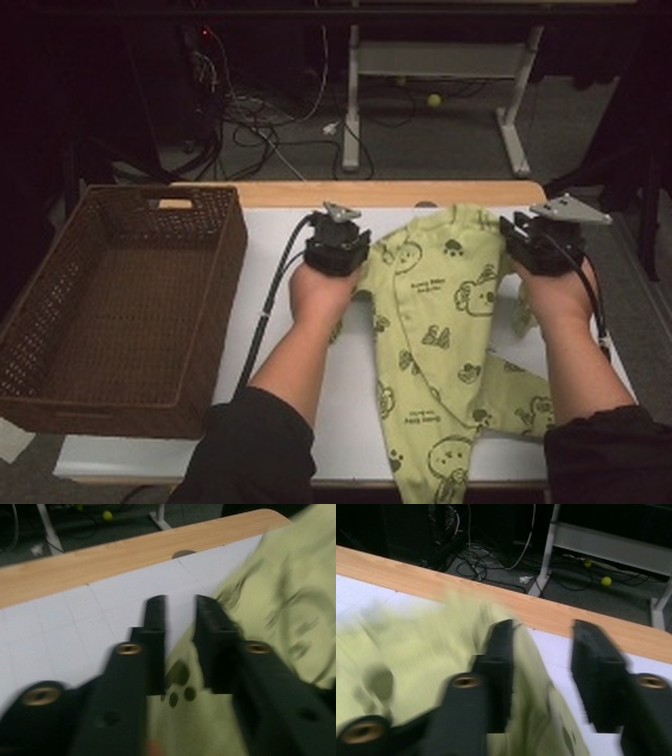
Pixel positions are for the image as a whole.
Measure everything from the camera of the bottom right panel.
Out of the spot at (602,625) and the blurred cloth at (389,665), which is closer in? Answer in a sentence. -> Of the spot at (602,625) and the blurred cloth at (389,665), the one in front from the camera's view is the blurred cloth at (389,665).
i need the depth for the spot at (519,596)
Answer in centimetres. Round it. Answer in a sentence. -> Measured from the camera, the spot at (519,596) is 41 cm away.
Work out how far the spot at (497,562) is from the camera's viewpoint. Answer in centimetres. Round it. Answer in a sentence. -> In camera coordinates, the spot at (497,562) has a depth of 181 cm.
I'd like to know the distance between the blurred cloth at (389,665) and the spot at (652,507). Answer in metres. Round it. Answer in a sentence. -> The 3D distance between the blurred cloth at (389,665) and the spot at (652,507) comes to 1.47 m.
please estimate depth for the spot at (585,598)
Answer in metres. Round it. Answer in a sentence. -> Seen from the camera, the spot at (585,598) lies at a depth of 1.57 m.
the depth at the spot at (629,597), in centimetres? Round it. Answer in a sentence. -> The spot at (629,597) lies at roughly 161 cm from the camera.
